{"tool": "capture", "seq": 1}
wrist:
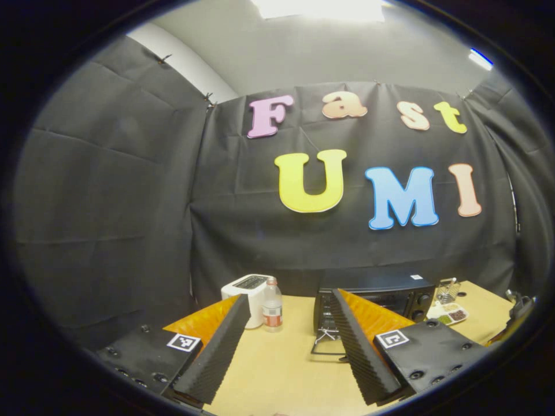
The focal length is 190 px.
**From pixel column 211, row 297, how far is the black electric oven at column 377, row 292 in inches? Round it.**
It comes to 36 inches.

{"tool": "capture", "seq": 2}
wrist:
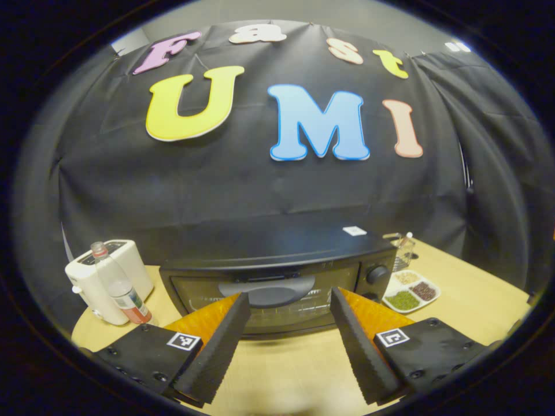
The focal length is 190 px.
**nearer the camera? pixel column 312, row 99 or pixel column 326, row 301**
Pixel column 326, row 301, by the look of it.

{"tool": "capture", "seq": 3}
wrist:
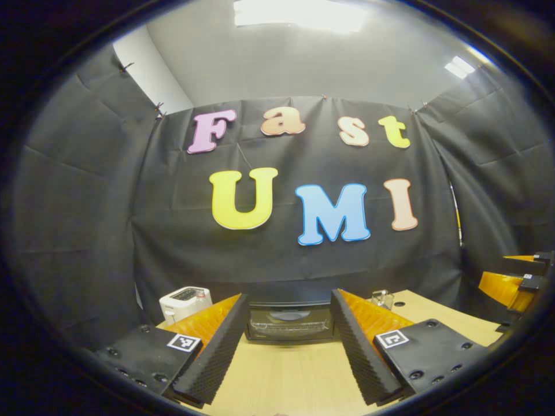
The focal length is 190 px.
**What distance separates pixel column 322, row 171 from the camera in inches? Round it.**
It's 37 inches away.

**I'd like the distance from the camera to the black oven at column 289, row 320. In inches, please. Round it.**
Close to 18 inches.

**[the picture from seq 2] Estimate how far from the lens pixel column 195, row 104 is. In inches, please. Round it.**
It's about 20 inches away.

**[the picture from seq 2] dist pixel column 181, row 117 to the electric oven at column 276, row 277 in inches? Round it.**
approx 24 inches

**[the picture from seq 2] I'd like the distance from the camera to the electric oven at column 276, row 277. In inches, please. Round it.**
Maybe 8 inches.

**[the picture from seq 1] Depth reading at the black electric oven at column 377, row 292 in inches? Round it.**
The camera is 15 inches from the black electric oven at column 377, row 292.

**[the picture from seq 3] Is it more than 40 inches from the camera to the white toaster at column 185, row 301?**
nope

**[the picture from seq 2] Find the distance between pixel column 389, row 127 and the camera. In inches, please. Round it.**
Pixel column 389, row 127 sits about 24 inches away.

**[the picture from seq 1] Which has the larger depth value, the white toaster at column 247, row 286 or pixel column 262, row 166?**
Pixel column 262, row 166 is the farther one.

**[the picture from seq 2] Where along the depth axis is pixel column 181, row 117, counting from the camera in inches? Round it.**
Roughly 19 inches from the viewpoint.

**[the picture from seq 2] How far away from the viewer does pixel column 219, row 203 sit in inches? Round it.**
Its depth is about 22 inches.

